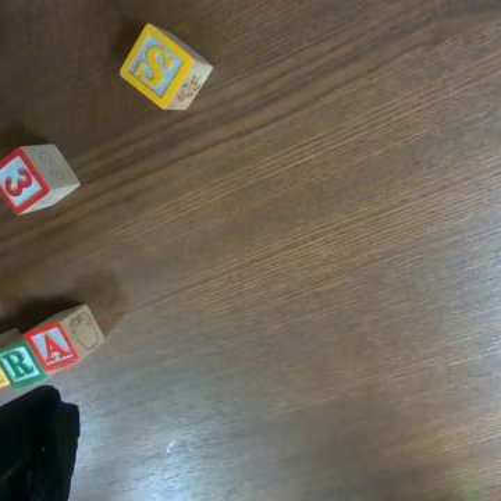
The cube seen at (x=34, y=178) never gets reached by a sideways scan starting at the image centre if the scan goes which way, right or left?
right

Would a gripper moving from the block seen at (x=164, y=70) to the cube seen at (x=34, y=178) need to go leftward in the frame?
yes

Using screen coordinates where y increases downward, is the dy needed to move a cursor from the cube seen at (x=34, y=178) to the block seen at (x=164, y=70) negative or positive?
negative

If this photo were printed and then turned round through a half circle, which side would the block seen at (x=164, y=70) be on, left or right?
right

